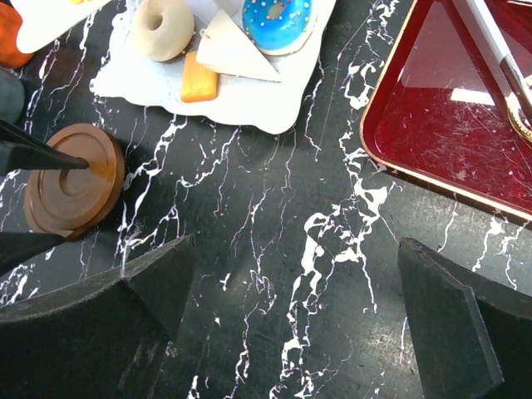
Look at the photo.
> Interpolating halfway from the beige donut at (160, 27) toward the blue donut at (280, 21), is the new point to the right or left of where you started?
right
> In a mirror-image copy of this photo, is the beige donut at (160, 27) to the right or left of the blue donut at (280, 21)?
right
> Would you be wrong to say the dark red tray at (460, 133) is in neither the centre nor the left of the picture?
no
